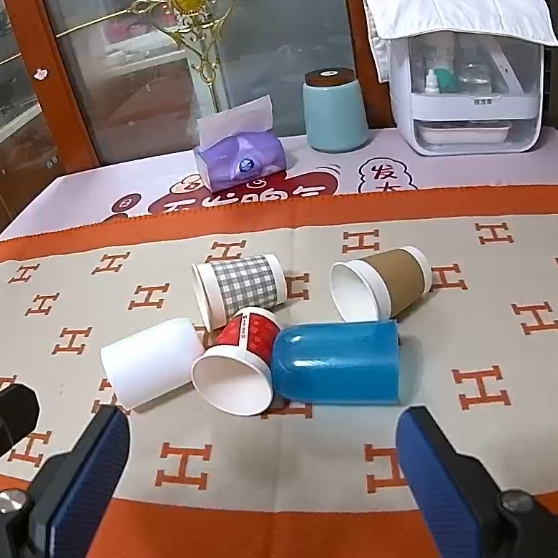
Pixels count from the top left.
Find a red paper cup. Give the pixel, then the depth in centimeters.
column 240, row 365, 34.5 centimetres
Point to a blue plastic cup.
column 337, row 363
Where in the image do you see the grey checked cup, and how far from the camera (in centimeters)?
column 240, row 286, 42.2 centimetres
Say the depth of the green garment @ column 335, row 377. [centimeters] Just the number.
Not in frame
